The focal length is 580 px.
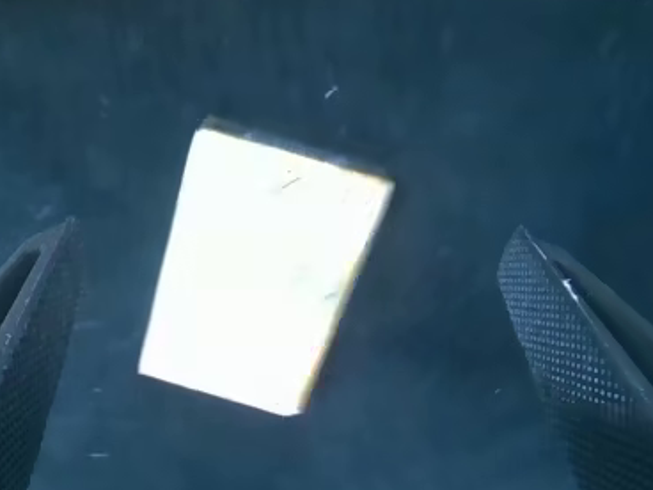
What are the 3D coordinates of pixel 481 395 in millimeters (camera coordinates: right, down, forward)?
(60, 59, 233)

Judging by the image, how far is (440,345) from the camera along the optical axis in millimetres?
224

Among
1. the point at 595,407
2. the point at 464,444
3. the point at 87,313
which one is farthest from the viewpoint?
the point at 464,444

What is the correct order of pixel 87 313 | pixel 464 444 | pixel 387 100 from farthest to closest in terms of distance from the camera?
pixel 464 444 → pixel 87 313 → pixel 387 100

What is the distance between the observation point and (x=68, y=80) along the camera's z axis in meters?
0.183

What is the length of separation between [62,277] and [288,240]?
0.091 metres

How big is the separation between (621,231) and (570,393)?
0.122 meters

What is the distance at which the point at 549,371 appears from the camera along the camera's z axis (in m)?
0.107

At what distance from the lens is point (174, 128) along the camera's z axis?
19.0 centimetres

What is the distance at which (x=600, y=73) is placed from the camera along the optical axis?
0.605 feet

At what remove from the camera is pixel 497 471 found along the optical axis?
0.249 metres

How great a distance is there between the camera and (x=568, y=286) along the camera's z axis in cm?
10.5

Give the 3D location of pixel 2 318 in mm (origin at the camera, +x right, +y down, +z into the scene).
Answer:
(-55, 12, 90)

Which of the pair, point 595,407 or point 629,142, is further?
point 629,142

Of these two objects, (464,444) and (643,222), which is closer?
(643,222)

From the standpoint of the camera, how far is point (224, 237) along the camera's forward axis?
0.190m

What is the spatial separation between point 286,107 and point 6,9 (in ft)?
0.309

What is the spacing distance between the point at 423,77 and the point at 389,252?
60 mm

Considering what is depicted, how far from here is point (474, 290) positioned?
0.214 metres

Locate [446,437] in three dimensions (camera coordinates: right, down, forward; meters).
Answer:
(0.049, 0.080, 0.243)

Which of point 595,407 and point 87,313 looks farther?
point 87,313

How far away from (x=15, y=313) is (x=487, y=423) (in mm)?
197

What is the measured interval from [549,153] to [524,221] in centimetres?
2.3
